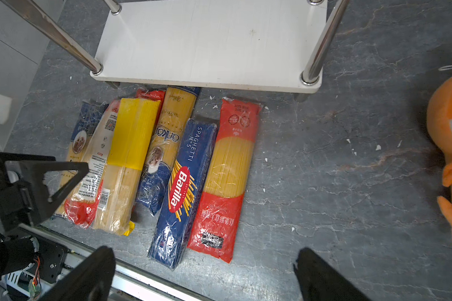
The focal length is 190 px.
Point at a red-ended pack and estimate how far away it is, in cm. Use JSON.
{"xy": [212, 240], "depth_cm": 34.3}
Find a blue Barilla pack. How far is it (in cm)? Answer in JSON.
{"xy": [189, 171], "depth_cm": 36.6}
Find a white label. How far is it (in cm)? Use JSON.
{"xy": [105, 194], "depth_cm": 37.4}
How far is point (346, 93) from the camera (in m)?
0.375
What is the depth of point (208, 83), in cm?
37.7
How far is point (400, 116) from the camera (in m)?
0.345
